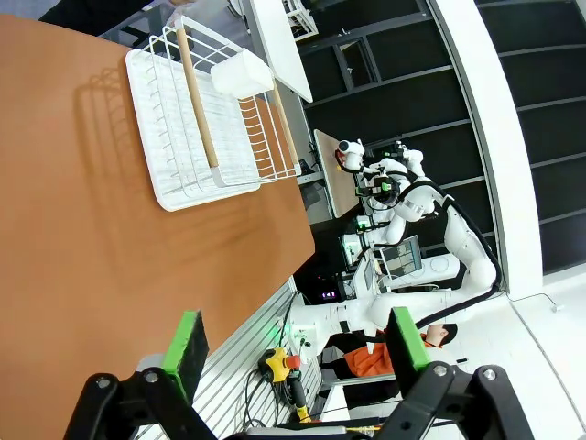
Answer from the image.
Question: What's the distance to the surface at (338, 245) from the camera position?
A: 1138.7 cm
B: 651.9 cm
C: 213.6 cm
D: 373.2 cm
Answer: C

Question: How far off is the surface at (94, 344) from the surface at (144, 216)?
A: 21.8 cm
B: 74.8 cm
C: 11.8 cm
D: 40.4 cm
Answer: A

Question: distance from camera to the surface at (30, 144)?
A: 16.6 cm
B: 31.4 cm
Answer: B

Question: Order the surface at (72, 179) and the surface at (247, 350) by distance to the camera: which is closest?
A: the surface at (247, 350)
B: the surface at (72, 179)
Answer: B

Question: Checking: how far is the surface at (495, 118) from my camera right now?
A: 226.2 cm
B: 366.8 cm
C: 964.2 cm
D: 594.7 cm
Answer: B

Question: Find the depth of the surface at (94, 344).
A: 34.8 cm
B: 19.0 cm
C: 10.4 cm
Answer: A

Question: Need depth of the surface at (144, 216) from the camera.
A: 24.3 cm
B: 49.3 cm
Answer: B

